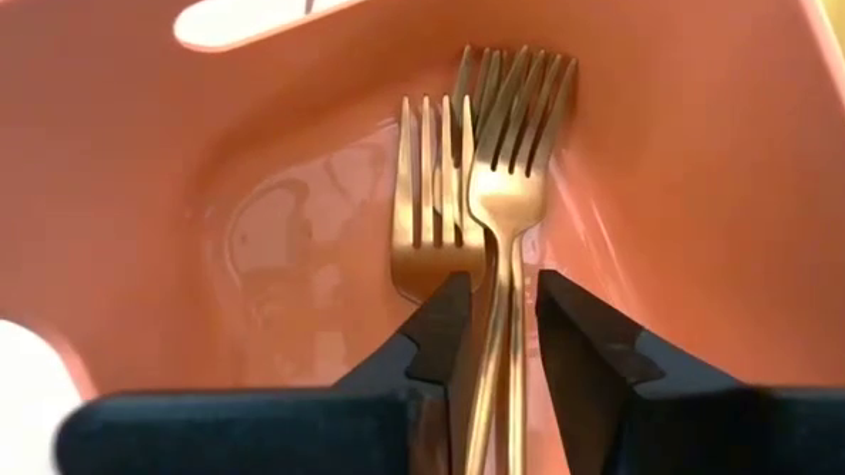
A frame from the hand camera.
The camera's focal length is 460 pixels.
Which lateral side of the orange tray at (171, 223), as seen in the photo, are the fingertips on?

Right.

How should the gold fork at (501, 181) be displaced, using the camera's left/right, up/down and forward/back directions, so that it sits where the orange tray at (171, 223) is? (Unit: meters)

0.085 m to the left, 0.012 m down, 0.016 m back.

